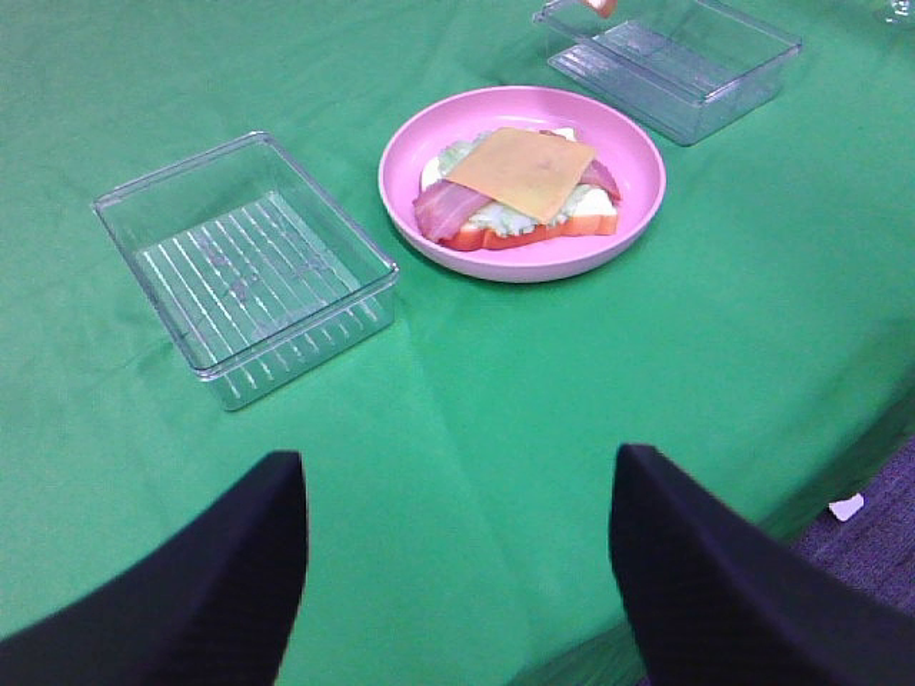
| the sandwich at (503, 189) side relative to gripper (left/right) | Right |
